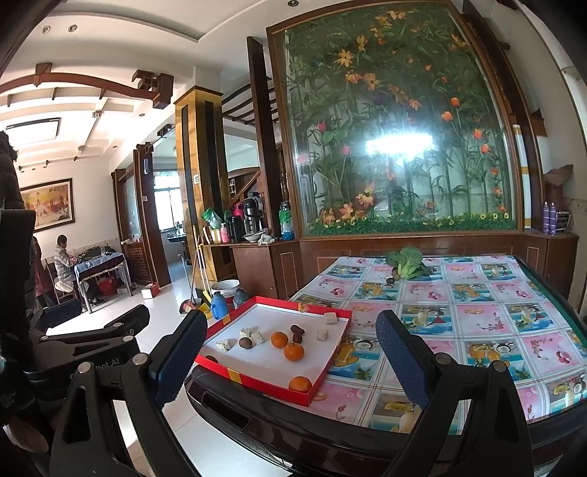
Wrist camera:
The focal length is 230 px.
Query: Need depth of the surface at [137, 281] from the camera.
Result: 3.618 m, roughly.
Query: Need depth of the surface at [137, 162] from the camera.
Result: 3.023 m, roughly.
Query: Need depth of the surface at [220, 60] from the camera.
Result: 1.893 m, roughly.
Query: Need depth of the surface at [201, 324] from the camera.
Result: 0.105 m, roughly.
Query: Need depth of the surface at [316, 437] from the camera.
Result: 0.203 m, roughly.
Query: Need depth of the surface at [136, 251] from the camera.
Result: 3.491 m, roughly.
